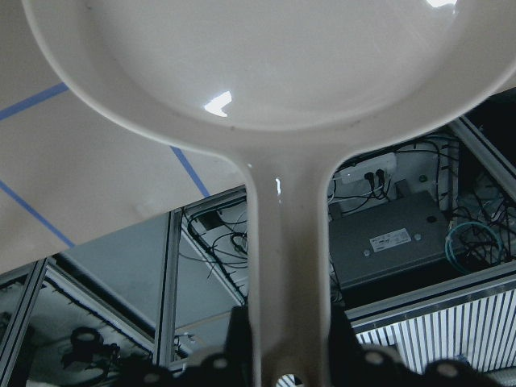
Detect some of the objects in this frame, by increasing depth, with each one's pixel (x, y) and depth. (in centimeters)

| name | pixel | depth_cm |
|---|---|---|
| dark gray metal box | [397, 236] | 139.6 |
| white power strip | [387, 163] | 144.3 |

